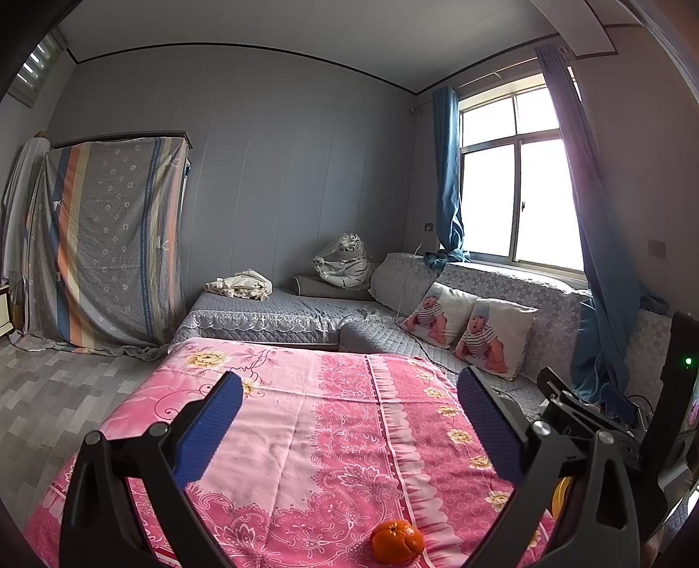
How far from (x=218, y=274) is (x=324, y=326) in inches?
49.18

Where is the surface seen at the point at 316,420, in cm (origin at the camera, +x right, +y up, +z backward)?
(-6.0, -22.9, -45.9)

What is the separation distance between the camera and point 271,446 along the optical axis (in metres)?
0.37

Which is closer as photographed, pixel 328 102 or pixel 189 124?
pixel 189 124

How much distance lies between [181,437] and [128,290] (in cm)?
209.7

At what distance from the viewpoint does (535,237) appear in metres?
1.61

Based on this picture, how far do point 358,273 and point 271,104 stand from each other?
192.3cm

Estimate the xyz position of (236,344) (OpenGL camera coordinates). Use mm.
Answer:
(-325, -137, -714)

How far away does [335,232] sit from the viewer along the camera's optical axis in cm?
258.6

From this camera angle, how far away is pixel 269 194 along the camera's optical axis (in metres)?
2.27

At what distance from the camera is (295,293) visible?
231.8 cm

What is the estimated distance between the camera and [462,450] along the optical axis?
38.3cm

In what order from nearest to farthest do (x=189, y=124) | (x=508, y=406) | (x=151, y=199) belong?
1. (x=508, y=406)
2. (x=151, y=199)
3. (x=189, y=124)

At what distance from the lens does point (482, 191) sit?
205.9 centimetres

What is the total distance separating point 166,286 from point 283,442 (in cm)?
175.9

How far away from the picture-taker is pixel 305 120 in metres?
2.22

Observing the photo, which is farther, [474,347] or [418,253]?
[418,253]
